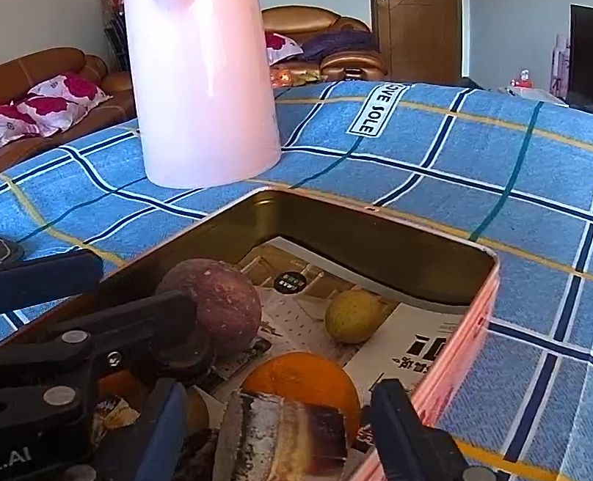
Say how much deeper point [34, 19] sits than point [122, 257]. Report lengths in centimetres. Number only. 256.8
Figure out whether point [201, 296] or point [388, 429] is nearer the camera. point [388, 429]
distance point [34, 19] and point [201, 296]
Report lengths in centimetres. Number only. 382.5
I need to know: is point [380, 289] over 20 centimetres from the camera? Yes.
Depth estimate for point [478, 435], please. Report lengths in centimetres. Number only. 16.3
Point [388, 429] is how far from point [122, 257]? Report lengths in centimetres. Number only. 24.4
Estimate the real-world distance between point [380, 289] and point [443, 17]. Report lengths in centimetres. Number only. 440.8
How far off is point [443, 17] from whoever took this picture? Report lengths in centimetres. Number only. 381.9
